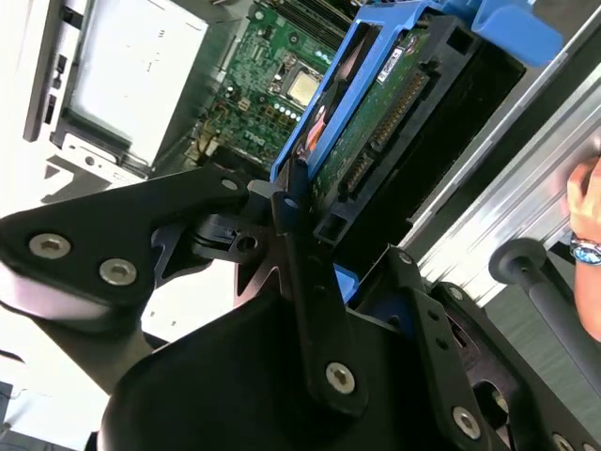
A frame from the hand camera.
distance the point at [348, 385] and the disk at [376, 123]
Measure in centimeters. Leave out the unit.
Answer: 8
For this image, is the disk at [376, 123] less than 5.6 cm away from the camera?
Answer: No.
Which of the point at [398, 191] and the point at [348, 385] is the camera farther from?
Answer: point at [398, 191]
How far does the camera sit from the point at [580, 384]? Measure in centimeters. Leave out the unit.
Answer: 197
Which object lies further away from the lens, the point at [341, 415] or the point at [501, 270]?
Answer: point at [501, 270]
